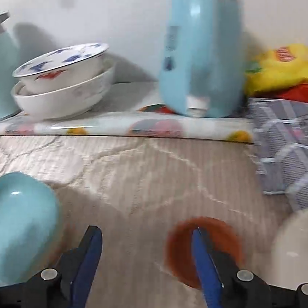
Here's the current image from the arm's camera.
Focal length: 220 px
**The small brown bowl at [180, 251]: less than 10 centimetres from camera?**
no

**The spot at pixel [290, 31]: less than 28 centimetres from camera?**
no

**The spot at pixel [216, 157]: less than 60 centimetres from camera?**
yes

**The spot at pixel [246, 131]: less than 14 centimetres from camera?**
no

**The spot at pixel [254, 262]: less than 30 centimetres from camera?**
yes

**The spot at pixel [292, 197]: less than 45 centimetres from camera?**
yes

